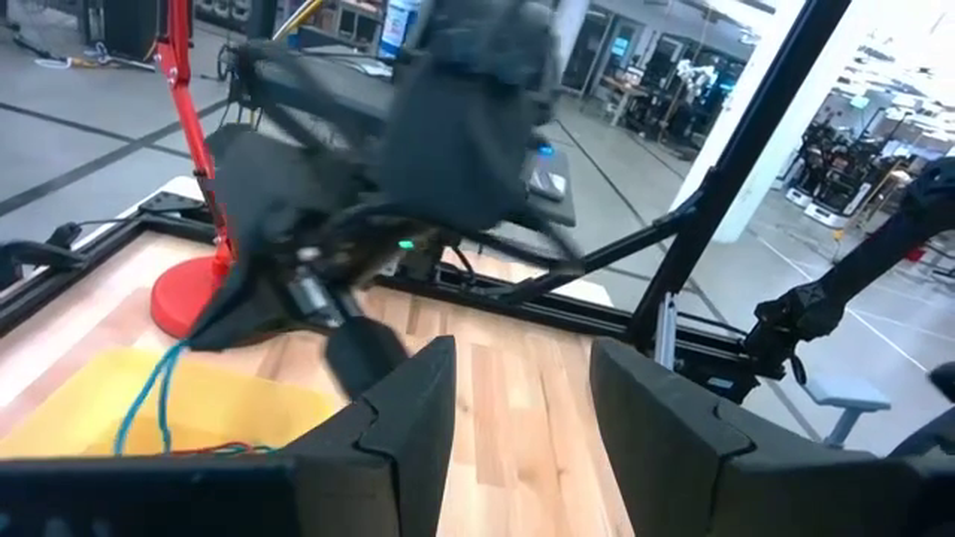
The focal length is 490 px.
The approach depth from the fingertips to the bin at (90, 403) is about 22.5 centimetres.
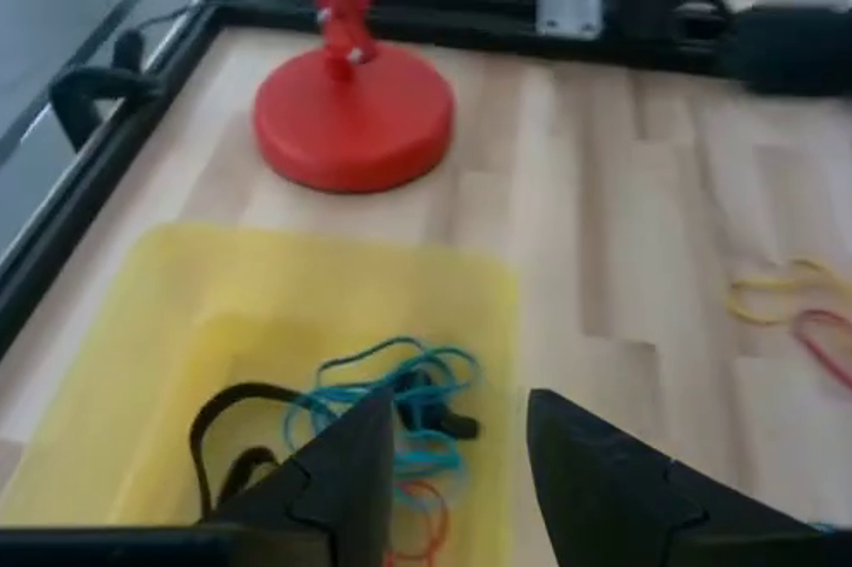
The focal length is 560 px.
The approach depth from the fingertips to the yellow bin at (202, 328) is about 20.0 centimetres.
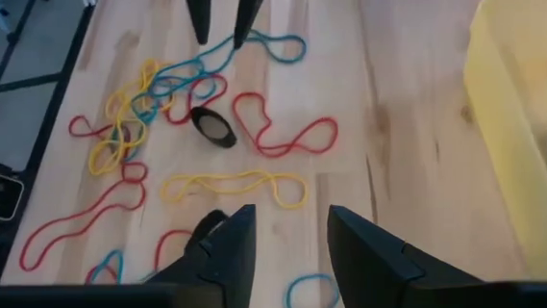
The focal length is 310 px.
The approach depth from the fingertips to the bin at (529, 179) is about 7.9 centimetres.
